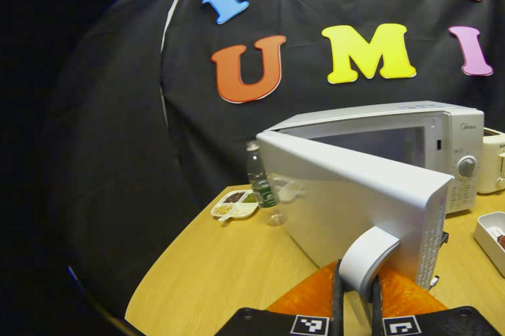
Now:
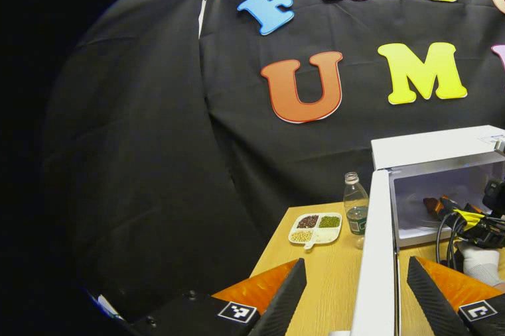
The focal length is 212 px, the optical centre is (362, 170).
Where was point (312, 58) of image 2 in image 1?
[258, 42]
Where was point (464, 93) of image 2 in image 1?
[412, 72]
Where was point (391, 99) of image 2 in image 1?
[330, 79]
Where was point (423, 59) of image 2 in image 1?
[368, 40]
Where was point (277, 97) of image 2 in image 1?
[222, 79]
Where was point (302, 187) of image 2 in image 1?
[239, 167]
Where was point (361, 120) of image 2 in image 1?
[299, 100]
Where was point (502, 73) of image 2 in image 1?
[458, 55]
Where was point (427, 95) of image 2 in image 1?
[369, 75]
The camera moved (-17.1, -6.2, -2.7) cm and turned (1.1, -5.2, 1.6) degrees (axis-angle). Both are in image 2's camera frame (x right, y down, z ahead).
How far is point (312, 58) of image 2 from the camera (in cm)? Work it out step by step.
Same point in image 1: (258, 42)
Lens distortion: too large to triangulate
Depth ≈ 66.4 cm
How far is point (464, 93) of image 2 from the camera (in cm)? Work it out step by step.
Same point in image 1: (412, 72)
Lens distortion: too large to triangulate
Depth ≈ 75.0 cm
